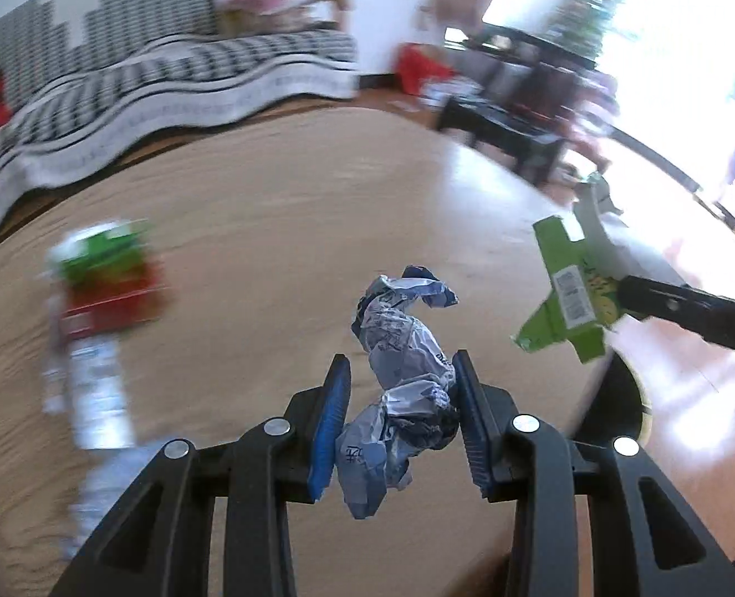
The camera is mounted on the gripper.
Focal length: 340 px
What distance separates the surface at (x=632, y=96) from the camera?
The surface at (x=632, y=96) sits about 1.939 m away.

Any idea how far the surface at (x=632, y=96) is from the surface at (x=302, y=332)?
I get 3.428 m.

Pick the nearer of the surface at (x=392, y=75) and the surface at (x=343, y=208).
The surface at (x=343, y=208) is nearer.

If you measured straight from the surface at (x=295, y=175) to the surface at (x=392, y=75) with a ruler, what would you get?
roughly 2.092 m

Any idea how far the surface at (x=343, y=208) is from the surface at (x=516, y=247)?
Around 0.180 m, point to point.

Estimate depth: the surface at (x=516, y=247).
Somewhere near 0.322 m.

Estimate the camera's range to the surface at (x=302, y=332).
That's 0.239 m.

